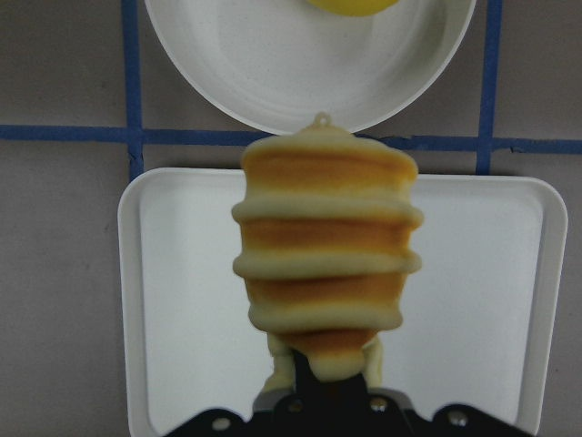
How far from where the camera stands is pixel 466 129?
0.289 metres

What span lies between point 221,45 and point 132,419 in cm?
27.1

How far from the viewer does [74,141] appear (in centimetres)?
28.3

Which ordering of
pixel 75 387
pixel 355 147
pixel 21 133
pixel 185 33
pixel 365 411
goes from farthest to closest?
1. pixel 75 387
2. pixel 21 133
3. pixel 185 33
4. pixel 355 147
5. pixel 365 411

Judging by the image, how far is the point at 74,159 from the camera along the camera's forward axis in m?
0.285

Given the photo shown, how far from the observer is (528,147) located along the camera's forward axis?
0.293 meters

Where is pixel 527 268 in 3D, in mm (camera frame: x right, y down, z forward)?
(169, 38, 306)

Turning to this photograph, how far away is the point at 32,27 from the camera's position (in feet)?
0.885

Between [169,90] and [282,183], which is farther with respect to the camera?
[169,90]

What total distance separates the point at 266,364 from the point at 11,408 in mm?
198

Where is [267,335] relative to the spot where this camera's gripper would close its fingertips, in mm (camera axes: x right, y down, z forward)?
(-20, -21, -23)

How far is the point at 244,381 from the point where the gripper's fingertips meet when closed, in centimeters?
17.6

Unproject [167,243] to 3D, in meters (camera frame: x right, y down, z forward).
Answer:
(-0.090, 0.020, 0.296)

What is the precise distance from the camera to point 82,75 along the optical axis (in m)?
0.276

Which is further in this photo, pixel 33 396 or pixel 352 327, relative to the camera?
pixel 33 396

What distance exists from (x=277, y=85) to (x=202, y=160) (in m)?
0.072

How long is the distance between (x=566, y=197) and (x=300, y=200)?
0.849 ft

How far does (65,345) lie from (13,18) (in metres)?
0.226

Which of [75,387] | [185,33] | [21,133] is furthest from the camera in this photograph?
[75,387]

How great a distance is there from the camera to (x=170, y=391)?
0.315 metres

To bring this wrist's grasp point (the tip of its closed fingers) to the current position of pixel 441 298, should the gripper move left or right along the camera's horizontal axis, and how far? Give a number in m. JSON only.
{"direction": "right", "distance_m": 0.095}

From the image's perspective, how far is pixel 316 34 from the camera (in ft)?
0.891

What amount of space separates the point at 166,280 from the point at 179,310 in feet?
0.079

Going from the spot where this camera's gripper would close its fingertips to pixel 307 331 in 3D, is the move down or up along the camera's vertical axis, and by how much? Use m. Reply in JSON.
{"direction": "up", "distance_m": 0.025}

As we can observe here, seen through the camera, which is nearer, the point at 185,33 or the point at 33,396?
the point at 185,33

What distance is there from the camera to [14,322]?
0.998 feet

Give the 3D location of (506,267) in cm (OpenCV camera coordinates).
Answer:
(15.3, 3.7, 30.5)
